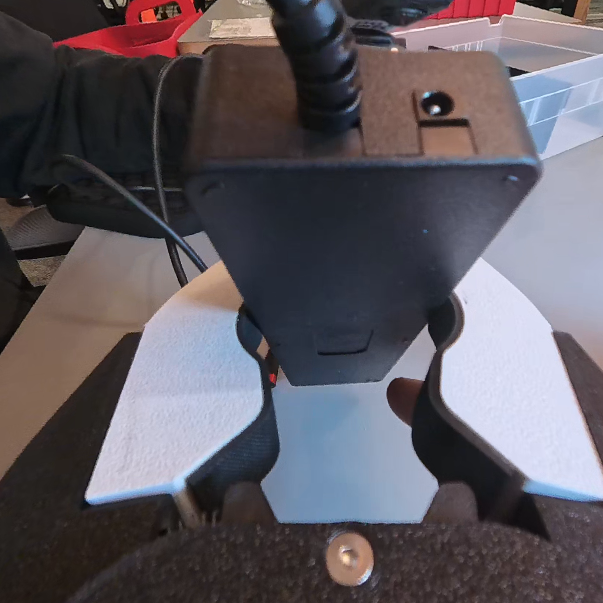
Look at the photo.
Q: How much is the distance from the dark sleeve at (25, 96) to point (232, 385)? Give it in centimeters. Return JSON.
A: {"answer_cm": 39.4}
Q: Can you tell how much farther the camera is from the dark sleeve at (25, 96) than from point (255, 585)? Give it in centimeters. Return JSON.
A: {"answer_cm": 30.4}
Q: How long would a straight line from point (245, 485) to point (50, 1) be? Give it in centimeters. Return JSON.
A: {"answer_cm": 127.9}
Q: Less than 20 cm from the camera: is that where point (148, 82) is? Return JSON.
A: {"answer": false}
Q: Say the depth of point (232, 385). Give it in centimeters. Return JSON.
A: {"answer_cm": 8.1}
